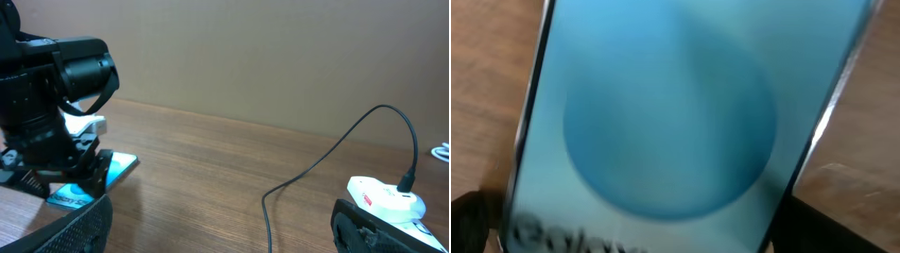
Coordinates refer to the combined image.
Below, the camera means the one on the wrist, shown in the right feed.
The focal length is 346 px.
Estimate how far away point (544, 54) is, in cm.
7.8
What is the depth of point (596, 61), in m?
0.078
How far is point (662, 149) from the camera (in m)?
0.082
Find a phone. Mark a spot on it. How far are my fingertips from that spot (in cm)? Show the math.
Where the fingertips would meet: at (632, 210), depth ~ 9.5 cm
Phone: at (699, 78), depth ~ 7.9 cm
Forward = object depth - fingertip depth = 7.9 - 9.5 = -1.6 cm
Right of the fingertips ~ 1.5 cm
Down from the fingertips ~ -3.6 cm
Straight-line distance = sqrt(forward**2 + right**2 + down**2) = sqrt((-1.6)**2 + 1.5**2 + (-3.6)**2) = 4.2 cm
